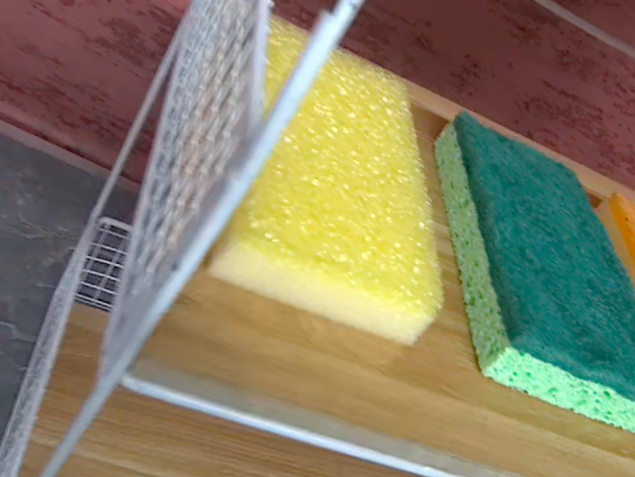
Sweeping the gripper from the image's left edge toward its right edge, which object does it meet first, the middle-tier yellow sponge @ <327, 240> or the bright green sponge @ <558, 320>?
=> the middle-tier yellow sponge
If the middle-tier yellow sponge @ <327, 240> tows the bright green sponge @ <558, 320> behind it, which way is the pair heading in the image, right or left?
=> left
